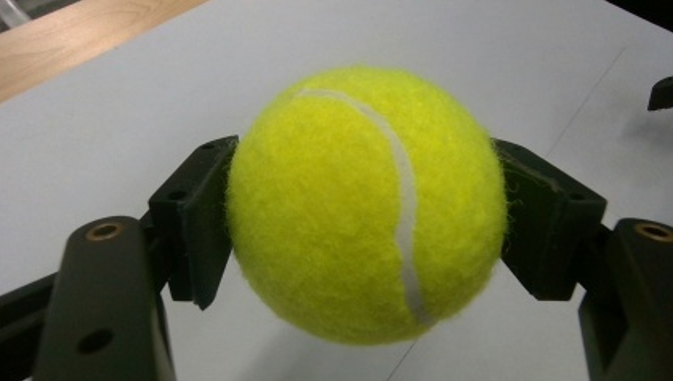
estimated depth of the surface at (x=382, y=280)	7.2 cm
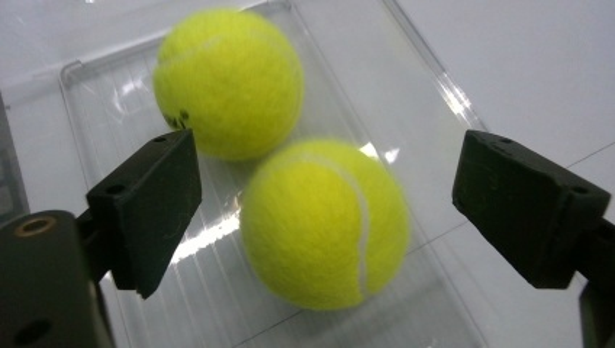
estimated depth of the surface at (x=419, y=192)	17.4 cm
